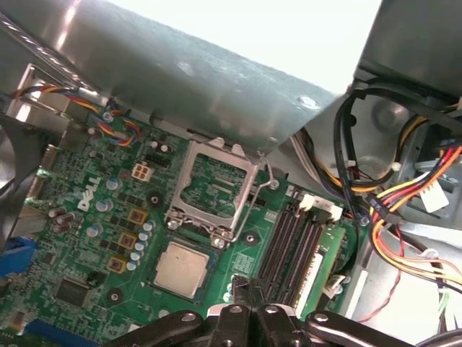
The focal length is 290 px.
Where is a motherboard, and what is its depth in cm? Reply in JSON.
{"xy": [120, 260], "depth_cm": 19.9}
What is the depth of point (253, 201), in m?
0.196
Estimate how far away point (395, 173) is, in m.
0.228
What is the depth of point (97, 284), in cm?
20.2
